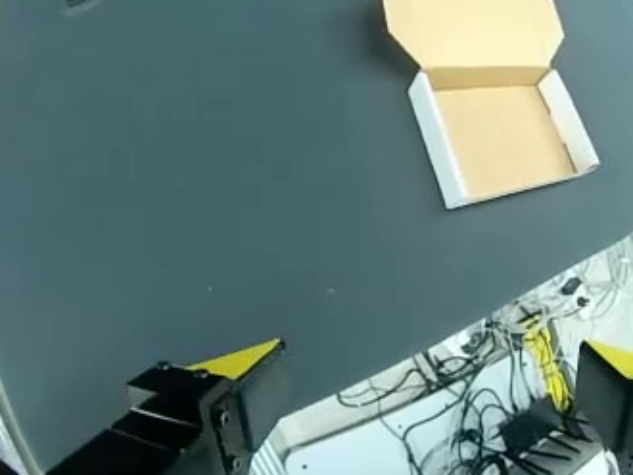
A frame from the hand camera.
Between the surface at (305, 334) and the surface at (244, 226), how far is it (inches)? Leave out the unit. 4.3
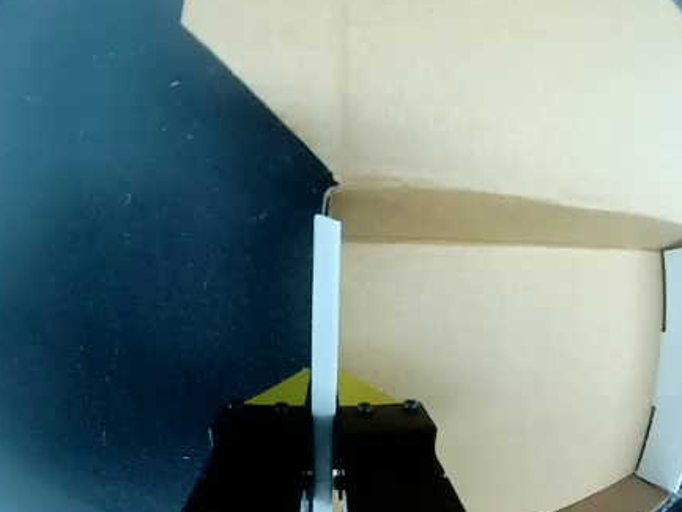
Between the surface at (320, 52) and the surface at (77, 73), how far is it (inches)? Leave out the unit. 5.0
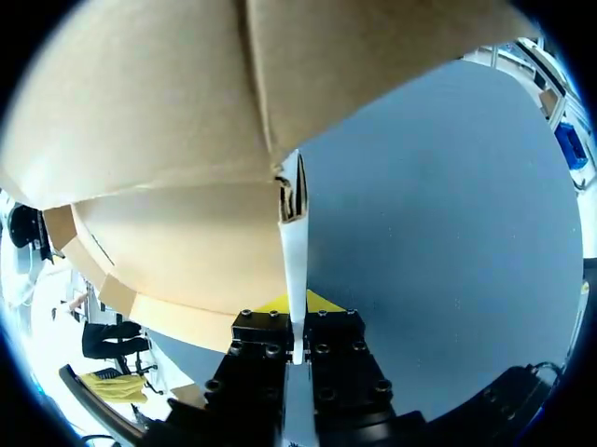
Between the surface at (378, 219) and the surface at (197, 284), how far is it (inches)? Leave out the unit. 6.9
